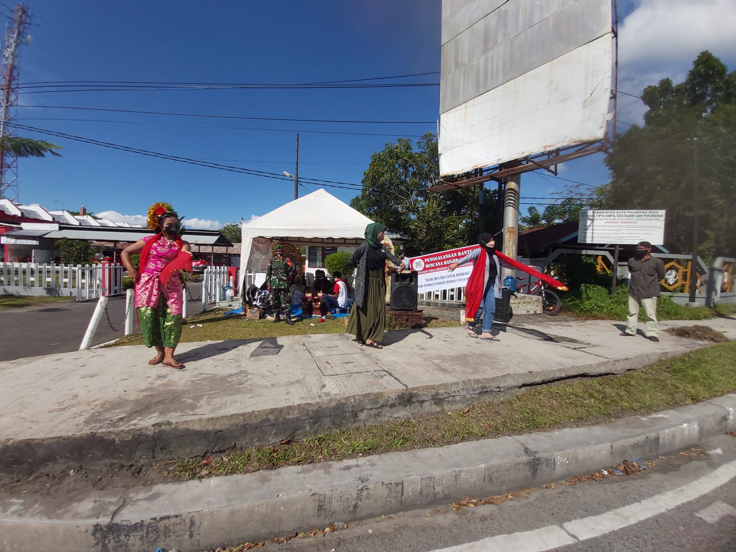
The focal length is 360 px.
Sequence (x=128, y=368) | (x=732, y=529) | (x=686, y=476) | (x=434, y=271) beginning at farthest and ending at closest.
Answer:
(x=434, y=271)
(x=128, y=368)
(x=686, y=476)
(x=732, y=529)

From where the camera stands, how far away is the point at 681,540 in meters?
2.12

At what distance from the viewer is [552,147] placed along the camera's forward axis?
8.09 meters

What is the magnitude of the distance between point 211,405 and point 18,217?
38.7 m

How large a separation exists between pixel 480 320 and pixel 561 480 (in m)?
4.17

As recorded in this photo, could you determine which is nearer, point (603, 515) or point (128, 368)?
point (603, 515)

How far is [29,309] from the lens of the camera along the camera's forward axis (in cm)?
976

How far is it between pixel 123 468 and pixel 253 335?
356cm

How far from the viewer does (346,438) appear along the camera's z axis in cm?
285

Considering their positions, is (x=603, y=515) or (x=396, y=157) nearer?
(x=603, y=515)

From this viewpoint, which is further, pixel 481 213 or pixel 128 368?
pixel 481 213

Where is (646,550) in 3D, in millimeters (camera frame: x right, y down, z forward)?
(1558, 1540, 2027)

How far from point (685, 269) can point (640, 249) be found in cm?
627

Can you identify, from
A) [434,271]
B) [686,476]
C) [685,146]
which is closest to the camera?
[686,476]

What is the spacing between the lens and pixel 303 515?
217 centimetres

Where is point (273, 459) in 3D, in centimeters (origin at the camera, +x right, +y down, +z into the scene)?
(-68, 131, 258)

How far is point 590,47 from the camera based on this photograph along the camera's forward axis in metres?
7.54

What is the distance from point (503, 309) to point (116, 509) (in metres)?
6.22

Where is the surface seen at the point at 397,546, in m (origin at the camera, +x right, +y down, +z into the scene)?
(0.17, 1.53, 2.04)

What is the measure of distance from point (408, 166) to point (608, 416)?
1164cm

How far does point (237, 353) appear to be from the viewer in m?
4.54

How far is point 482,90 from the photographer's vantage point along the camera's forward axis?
9820 millimetres

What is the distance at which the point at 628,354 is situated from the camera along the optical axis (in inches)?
182
